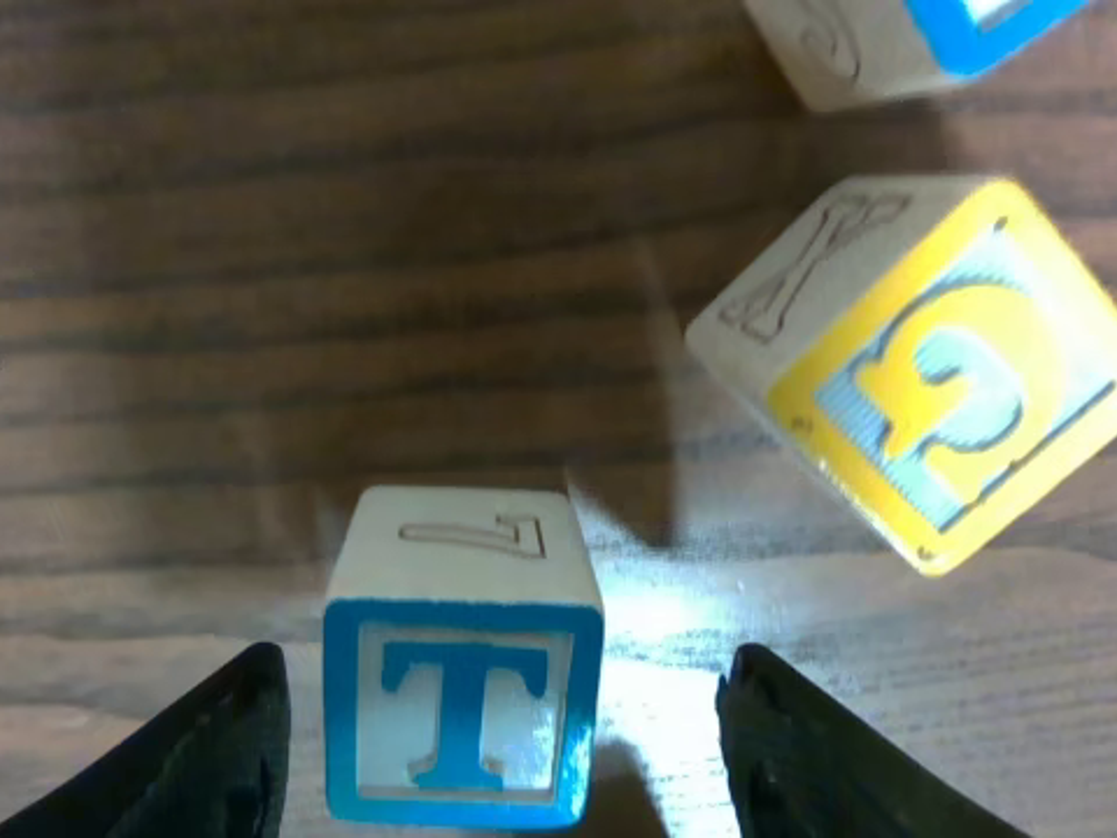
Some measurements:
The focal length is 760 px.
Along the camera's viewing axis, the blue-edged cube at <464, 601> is 3 inches out.
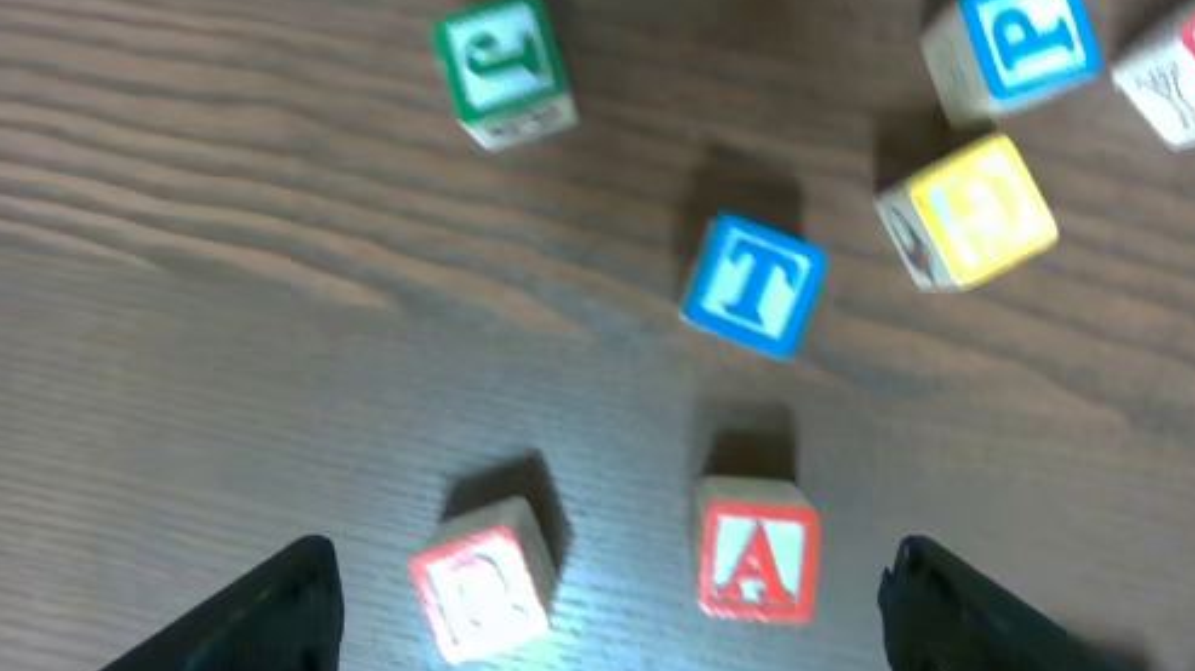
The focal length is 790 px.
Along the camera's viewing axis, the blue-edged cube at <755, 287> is 8 inches out.
